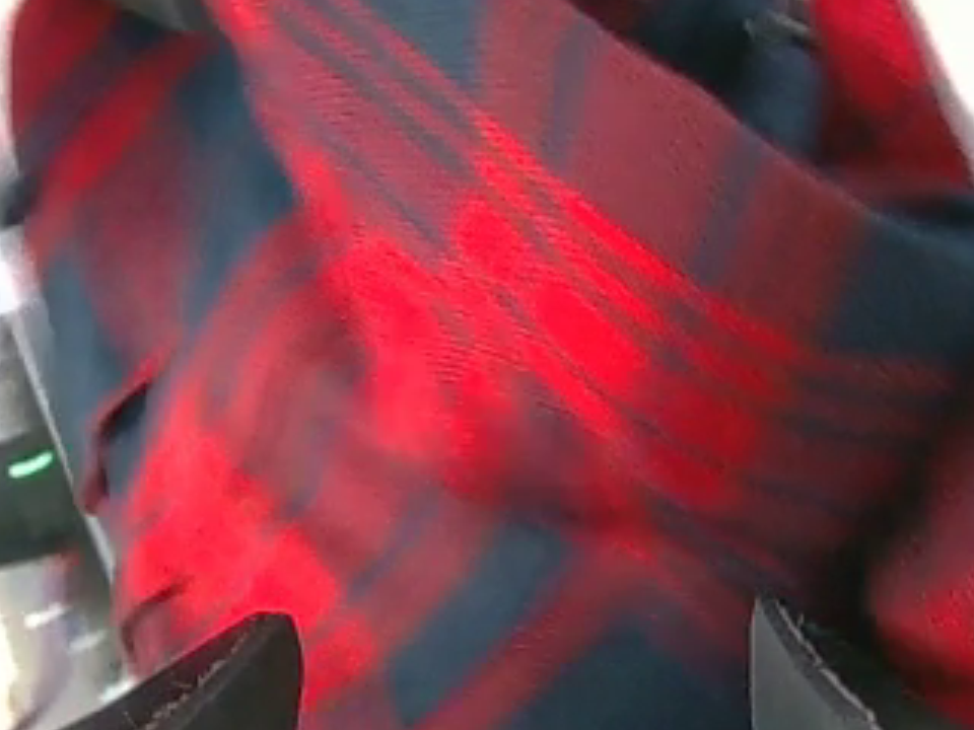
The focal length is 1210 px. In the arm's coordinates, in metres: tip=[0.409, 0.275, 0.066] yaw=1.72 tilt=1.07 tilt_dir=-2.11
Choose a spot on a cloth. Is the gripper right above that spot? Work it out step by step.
Cloth: at (531, 308)
Where the gripper would land: (637, 599)
Offset right in the picture ≈ -0.008 m
Offset up in the picture ≈ 0.039 m
Picture right, in the arm's axes = (cos(yaw), sin(yaw)) = (cos(1.72), sin(1.72)) = (-0.149, 0.989)
Picture up, in the arm's axes = (-sin(yaw), cos(yaw)) = (-0.989, -0.149)
Move = offset right × picture right + offset up × picture up = -0.008 × (-0.149, 0.989) + 0.039 × (-0.989, -0.149) = (-0.037, -0.014) m
New position = tip + move = (0.409, 0.275) + (-0.037, -0.014) = (0.372, 0.261) m
Distance to move = √((-0.037)² + (-0.014)²) = 0.040 m
Lined up (within 0.02 m)? 0.040 ≥ 0.02, so no
